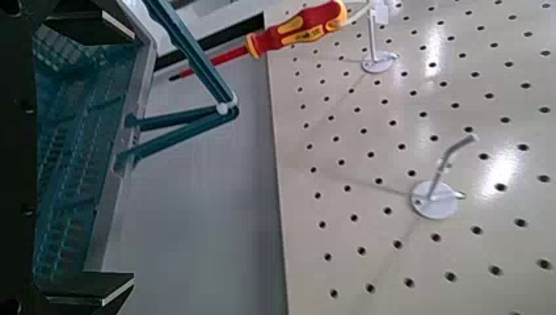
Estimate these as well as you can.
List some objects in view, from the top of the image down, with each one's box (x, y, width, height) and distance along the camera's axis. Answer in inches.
1. white pegboard: [269, 0, 287, 315], 11.3 in
2. red yellow screwdriver: [176, 0, 172, 79], 10.3 in
3. teal plastic basket: [33, 26, 107, 258], 13.2 in
4. white metal hook: [410, 134, 69, 85], 9.1 in

